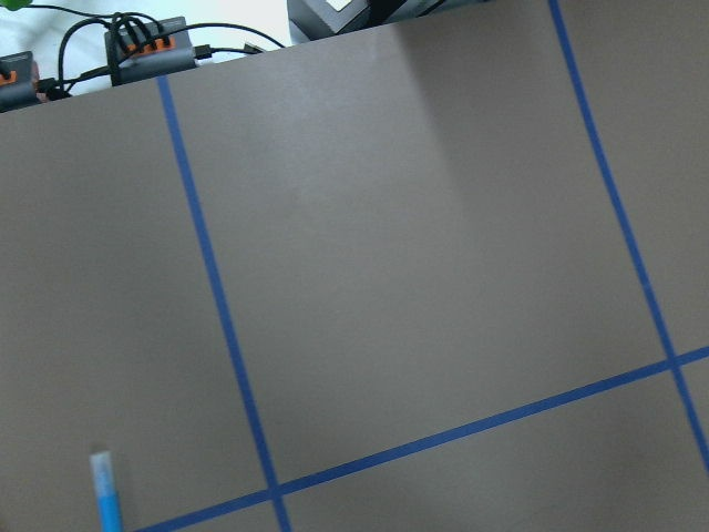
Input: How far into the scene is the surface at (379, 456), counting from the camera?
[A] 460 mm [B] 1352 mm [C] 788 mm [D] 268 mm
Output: [A] 460 mm
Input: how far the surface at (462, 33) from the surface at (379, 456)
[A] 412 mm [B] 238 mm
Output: [A] 412 mm
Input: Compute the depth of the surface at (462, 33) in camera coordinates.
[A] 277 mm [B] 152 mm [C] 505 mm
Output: [C] 505 mm
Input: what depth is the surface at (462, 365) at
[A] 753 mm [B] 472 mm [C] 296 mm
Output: [B] 472 mm
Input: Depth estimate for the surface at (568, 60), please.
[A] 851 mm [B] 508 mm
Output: [B] 508 mm
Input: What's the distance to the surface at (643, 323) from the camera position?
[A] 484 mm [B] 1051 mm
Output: [A] 484 mm
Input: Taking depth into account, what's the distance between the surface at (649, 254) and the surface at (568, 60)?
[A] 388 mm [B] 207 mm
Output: [B] 207 mm
